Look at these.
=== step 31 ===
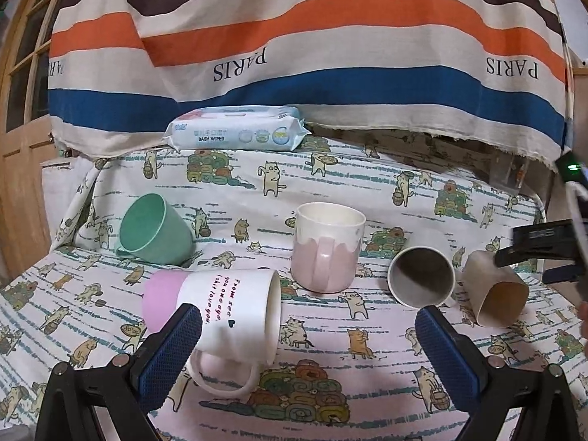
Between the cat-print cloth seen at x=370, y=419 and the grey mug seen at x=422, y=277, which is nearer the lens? The cat-print cloth.
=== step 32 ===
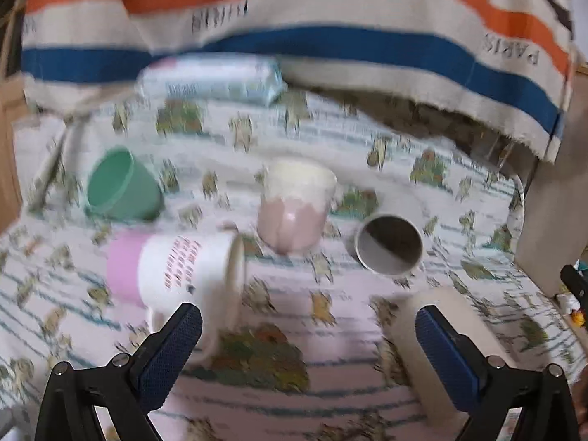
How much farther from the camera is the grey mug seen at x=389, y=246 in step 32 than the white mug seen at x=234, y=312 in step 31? 16.4 cm.
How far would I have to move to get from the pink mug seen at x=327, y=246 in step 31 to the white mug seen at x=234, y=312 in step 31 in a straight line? 13.3 cm.
